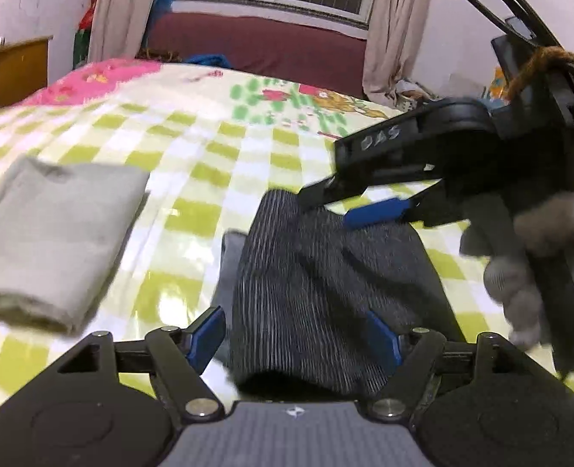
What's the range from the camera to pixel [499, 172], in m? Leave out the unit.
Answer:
0.130
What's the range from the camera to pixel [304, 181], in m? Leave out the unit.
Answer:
0.495
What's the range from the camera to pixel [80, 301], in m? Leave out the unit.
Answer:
0.207
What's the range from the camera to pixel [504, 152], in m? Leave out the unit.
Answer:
0.121
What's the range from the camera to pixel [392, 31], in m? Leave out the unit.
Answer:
1.802
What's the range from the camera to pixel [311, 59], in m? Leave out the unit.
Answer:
1.959
